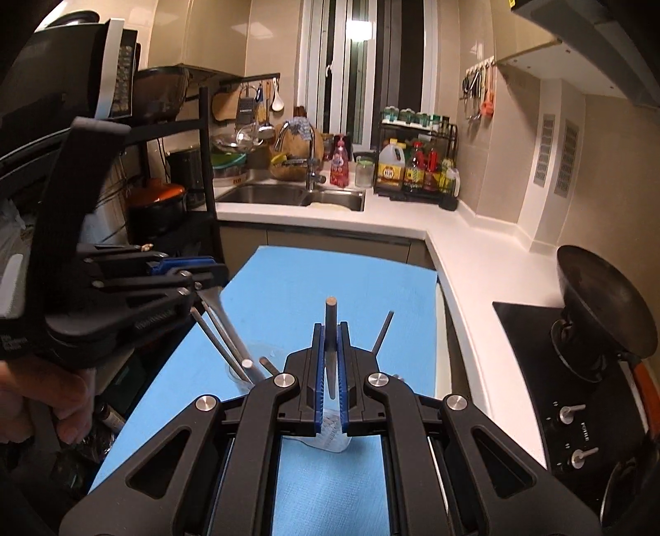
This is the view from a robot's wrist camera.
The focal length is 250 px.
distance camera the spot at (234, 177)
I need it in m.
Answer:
The spot at (234, 177) is at a depth of 1.24 m.
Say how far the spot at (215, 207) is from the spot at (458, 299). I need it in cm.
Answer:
The direct distance between the spot at (215, 207) and the spot at (458, 299) works out to 95 cm.
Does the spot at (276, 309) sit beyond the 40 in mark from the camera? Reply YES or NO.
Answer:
NO
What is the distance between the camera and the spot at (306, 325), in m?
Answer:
The estimated depth of the spot at (306, 325) from the camera is 0.51 m.
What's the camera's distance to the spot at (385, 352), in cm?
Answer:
The z-distance from the camera to the spot at (385, 352) is 45 cm.
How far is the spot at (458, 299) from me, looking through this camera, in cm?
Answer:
Looking through the camera, the spot at (458, 299) is about 51 cm away.
